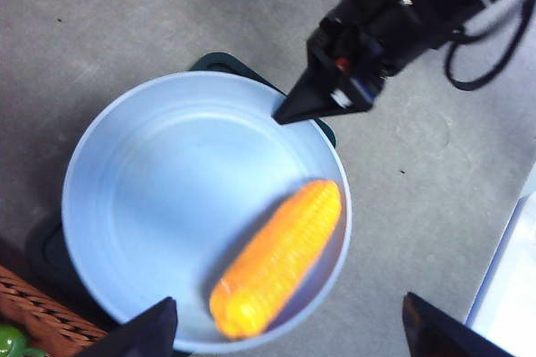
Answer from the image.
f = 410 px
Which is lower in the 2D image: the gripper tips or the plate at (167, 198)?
The gripper tips.
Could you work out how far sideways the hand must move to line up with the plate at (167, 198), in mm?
103 mm to the left.
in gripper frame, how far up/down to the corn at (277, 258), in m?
0.072 m down.
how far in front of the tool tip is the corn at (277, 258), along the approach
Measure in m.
0.168 m.
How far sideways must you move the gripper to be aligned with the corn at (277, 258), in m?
0.012 m to the left.
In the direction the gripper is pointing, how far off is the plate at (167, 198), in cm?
21.3 cm.
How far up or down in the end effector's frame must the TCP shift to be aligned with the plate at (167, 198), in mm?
40 mm down.
